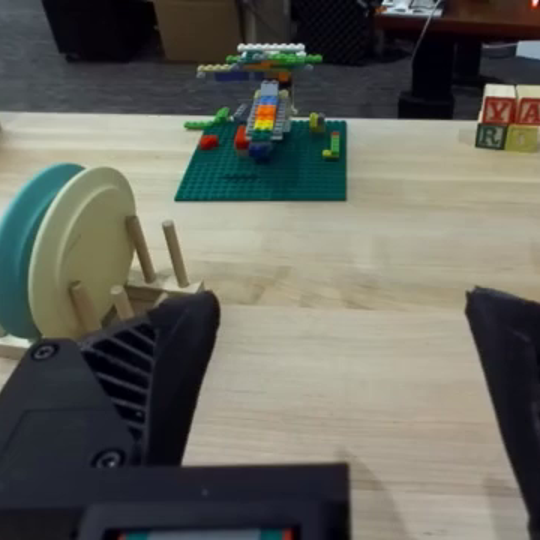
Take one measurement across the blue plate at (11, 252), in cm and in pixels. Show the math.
Physical span ≈ 9.7 cm
Edge pixels: (5, 329), (47, 168)
Span in the image = √((47 - 5)² + (329 - 168)²) = 166 px
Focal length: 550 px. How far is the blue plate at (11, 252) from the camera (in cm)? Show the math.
Distance = focal length × physical span / span in the image = 550 × 9.7 / 166 = 32.1 cm
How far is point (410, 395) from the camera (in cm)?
34.5
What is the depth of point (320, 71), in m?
3.028
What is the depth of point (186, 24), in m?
3.081
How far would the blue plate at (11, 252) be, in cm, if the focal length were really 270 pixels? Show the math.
Distance = focal length × physical span / span in the image = 270 × 9.7 / 166 = 15.8 cm
